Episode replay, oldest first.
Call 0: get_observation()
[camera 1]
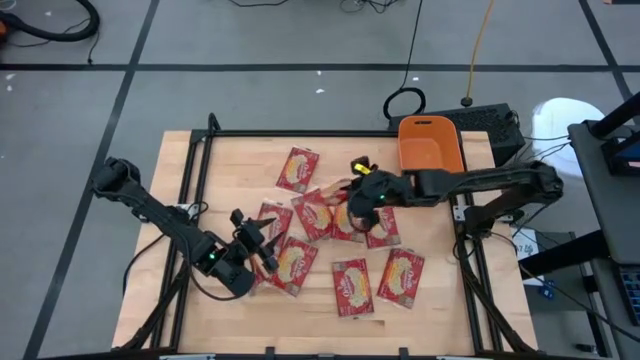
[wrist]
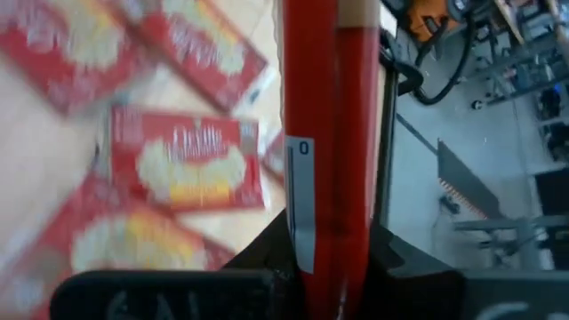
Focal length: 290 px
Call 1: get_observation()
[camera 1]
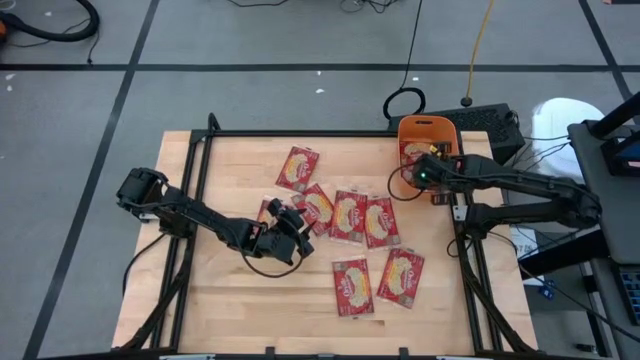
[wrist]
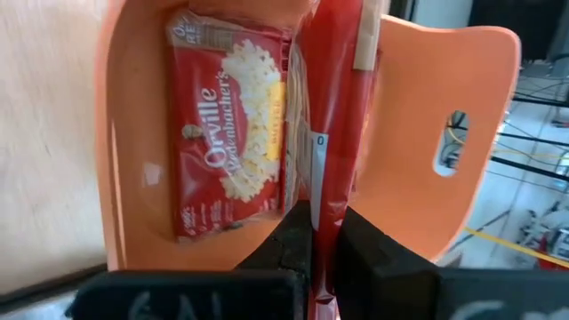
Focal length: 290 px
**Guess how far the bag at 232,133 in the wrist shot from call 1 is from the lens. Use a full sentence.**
The bag at 232,133 in the wrist shot from call 1 is at a depth of 20.1 cm.

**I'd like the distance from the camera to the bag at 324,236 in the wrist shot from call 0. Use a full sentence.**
Along the camera's viewing axis, the bag at 324,236 in the wrist shot from call 0 is 6.3 cm out.

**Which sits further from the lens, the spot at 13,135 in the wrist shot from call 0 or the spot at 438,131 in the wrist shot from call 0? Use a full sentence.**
Ranking the spot at 438,131 in the wrist shot from call 0 and the spot at 13,135 in the wrist shot from call 0 by depth, the farther comes out as the spot at 438,131 in the wrist shot from call 0.

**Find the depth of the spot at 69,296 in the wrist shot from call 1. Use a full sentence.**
From where the picture was taken, the spot at 69,296 in the wrist shot from call 1 is about 17.5 cm away.

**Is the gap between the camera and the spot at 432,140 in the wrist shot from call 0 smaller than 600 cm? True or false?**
true

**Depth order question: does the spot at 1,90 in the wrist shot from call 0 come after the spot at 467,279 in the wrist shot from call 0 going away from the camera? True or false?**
true

